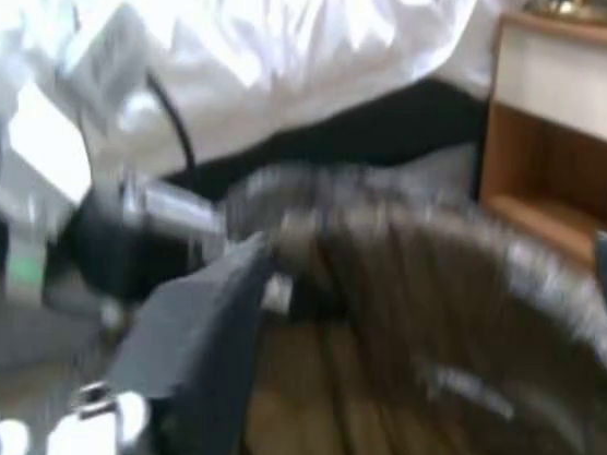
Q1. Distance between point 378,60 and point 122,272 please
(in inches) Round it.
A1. 37 in

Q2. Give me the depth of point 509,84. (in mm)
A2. 1348 mm

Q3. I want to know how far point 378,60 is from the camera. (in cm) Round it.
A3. 111 cm

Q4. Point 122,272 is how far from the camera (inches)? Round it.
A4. 10 in

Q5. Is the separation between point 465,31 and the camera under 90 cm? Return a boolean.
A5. false

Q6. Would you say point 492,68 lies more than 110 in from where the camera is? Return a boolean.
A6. false

